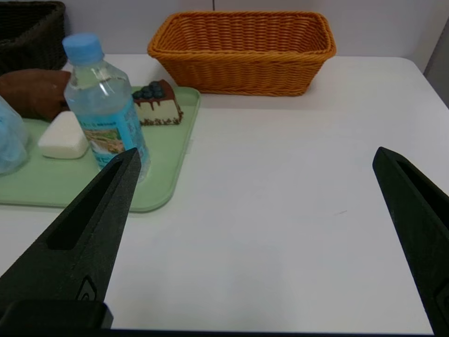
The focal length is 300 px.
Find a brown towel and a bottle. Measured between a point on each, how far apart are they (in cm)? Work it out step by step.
Brown towel: pixel (31, 88), depth ≈ 46.3 cm
Bottle: pixel (99, 98), depth ≈ 29.6 cm
Gap across the image ≈ 18.7 cm
Depth gap = 46.3 - 29.6 = 16.7 cm
Straight-line distance = sqrt(gap across the image^2 + depth gap^2) = sqrt(18.7^2 + 16.7^2) = 25.1 cm
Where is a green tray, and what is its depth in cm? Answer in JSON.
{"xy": [49, 180], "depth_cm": 39.0}
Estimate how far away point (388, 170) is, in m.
0.10
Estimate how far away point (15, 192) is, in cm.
37.8
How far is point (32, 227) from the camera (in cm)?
34.2
